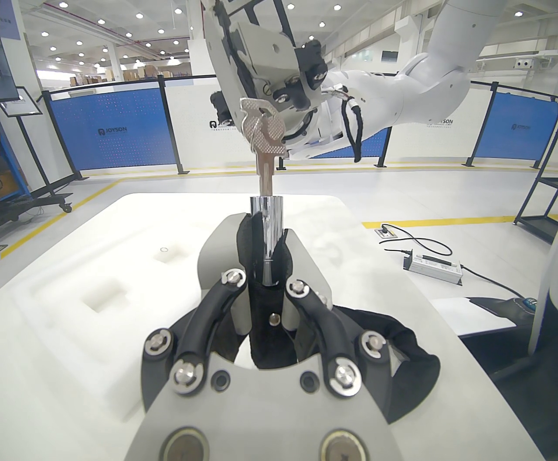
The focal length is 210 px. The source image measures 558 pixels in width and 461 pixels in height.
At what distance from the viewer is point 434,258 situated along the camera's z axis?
3.810ft

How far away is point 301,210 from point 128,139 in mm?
3129

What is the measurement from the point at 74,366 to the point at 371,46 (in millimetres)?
6088

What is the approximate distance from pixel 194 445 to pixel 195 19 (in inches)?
191.31

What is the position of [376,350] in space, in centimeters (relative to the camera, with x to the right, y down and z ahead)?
(3.7, 3.9, 6.8)

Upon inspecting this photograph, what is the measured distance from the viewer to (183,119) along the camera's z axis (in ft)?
8.55

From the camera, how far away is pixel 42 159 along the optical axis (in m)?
2.36

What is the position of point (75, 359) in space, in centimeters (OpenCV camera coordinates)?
(-15.2, 9.9, 15.3)

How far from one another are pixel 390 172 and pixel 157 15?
15.954 ft

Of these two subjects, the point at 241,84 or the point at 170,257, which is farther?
the point at 170,257

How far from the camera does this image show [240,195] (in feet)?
1.91

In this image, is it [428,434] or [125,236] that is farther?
[125,236]

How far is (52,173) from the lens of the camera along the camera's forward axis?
99.25 inches

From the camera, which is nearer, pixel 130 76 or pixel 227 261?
pixel 227 261

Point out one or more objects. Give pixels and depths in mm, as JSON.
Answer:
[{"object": "key", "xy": [265, 144], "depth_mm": 108}, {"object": "black sleeve", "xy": [418, 370], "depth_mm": 176}]

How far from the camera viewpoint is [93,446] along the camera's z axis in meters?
0.14

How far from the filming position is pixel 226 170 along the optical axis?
2.97 meters

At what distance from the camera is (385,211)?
182.1 centimetres
